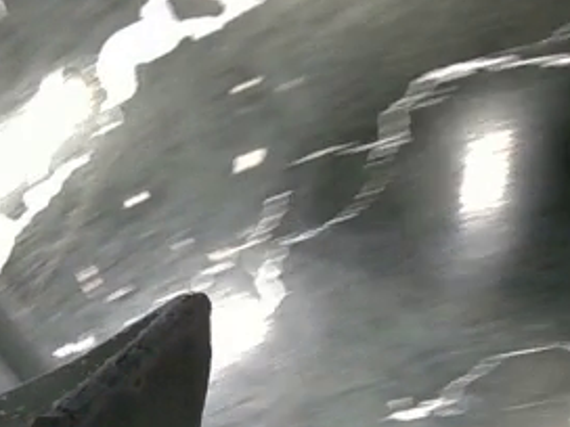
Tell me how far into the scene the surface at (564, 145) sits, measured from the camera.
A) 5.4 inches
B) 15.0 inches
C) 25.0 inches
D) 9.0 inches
A
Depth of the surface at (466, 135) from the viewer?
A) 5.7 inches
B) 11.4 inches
A
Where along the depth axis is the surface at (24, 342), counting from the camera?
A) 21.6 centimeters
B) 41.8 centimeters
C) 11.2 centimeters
A
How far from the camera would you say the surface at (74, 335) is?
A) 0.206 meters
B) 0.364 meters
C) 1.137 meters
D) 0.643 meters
A
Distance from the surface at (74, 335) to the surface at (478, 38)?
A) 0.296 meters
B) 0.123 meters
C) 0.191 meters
B
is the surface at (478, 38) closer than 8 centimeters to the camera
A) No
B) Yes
A
